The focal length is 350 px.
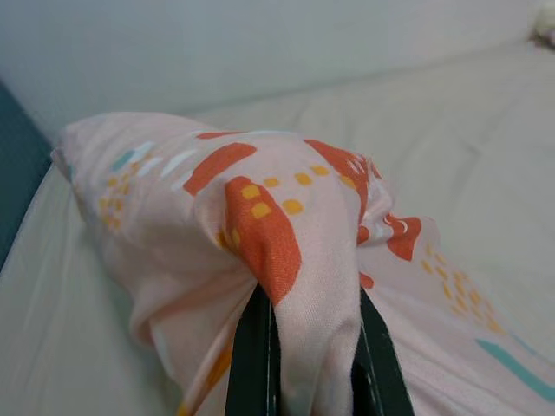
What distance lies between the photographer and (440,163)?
0.618 metres

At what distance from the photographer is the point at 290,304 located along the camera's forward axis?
0.216ft

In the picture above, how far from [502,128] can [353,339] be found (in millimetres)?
741

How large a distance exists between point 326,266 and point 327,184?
0.029 meters

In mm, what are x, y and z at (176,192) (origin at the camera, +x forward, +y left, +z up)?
(143, 41, 5)

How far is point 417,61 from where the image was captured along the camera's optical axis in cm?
88.4

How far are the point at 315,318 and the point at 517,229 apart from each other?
1.794ft

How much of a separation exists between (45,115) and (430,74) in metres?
0.920

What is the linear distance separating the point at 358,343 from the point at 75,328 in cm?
57.3

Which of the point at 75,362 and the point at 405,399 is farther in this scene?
the point at 75,362

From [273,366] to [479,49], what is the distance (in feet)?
3.474

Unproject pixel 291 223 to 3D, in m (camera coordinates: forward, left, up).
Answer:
(0.075, -0.003, -0.004)

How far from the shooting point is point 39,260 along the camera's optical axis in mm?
627

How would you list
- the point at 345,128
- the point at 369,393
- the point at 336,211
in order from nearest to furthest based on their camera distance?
the point at 369,393
the point at 336,211
the point at 345,128

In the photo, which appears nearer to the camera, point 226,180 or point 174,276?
point 226,180

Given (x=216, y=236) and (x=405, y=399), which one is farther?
(x=216, y=236)

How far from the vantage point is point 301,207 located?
0.080m

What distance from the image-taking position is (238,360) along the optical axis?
68mm

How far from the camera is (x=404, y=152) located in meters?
0.654

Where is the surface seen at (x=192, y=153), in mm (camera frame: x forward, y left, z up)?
(175, 42, 26)

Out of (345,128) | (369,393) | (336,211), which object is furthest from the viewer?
(345,128)

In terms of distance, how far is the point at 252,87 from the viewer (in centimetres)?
85.9

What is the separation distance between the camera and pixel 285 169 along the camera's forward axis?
0.098 metres
